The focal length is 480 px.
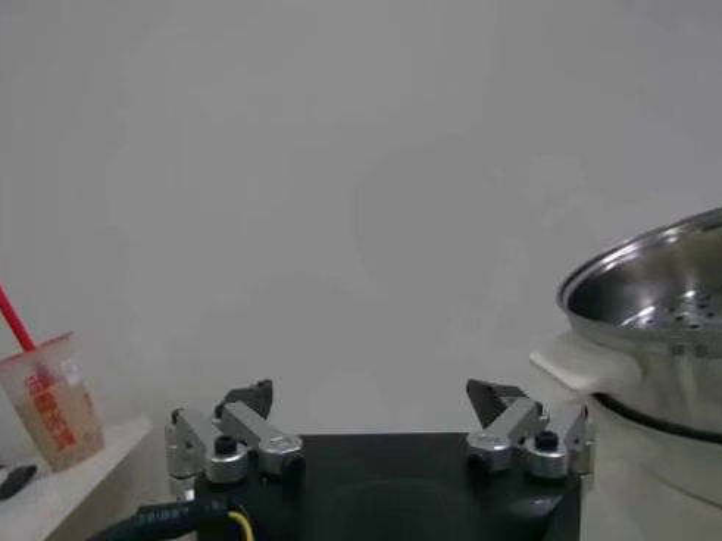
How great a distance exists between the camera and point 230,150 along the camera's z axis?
0.622 metres

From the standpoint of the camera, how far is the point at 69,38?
597mm

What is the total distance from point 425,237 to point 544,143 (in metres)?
0.193

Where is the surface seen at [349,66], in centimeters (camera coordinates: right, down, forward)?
(-1.5, -25.6, 61.0)

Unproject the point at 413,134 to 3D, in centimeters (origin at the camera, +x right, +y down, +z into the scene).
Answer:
(6.7, -17.4, 62.2)

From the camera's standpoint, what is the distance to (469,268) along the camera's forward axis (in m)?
0.647

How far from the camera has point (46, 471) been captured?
1.774 ft

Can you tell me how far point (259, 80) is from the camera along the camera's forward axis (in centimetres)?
61.0

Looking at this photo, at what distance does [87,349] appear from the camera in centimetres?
65.2

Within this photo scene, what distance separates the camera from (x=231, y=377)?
661 mm

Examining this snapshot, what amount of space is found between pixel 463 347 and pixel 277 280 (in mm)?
269

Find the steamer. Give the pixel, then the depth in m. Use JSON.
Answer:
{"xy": [709, 338], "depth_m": 0.274}

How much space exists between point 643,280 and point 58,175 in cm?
70.9

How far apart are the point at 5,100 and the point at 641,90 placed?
81.6 centimetres

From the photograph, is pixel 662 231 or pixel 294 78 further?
pixel 294 78

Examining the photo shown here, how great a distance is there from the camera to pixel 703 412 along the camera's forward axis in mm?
296

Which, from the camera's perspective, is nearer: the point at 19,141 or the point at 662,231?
the point at 662,231

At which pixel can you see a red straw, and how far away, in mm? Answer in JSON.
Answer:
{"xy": [11, 316], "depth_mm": 528}
